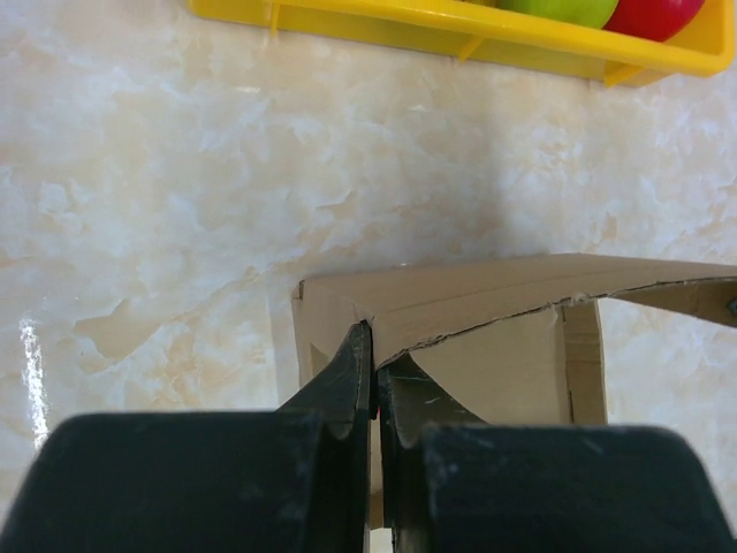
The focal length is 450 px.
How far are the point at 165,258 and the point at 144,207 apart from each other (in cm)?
3.1

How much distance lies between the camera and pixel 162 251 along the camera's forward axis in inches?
10.10

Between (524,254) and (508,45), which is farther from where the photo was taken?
(524,254)

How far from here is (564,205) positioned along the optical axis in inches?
13.30

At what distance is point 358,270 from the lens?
11.42 inches

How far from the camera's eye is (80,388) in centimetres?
24.3

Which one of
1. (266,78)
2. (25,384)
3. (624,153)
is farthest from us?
(624,153)

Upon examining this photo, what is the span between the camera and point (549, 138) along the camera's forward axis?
335 mm

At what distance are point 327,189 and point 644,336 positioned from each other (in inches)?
10.91

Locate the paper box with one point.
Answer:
(484, 307)

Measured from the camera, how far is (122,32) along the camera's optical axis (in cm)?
25.2

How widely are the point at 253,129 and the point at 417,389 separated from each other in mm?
229

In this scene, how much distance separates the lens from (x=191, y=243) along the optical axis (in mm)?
261

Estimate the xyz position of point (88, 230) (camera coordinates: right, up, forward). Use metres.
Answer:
(-0.158, 0.025, 0.246)

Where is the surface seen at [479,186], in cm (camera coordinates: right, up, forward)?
(7.4, 6.4, 31.7)

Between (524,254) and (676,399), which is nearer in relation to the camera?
(524,254)

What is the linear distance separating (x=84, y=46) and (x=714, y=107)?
477 millimetres

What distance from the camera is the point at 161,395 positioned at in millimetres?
255
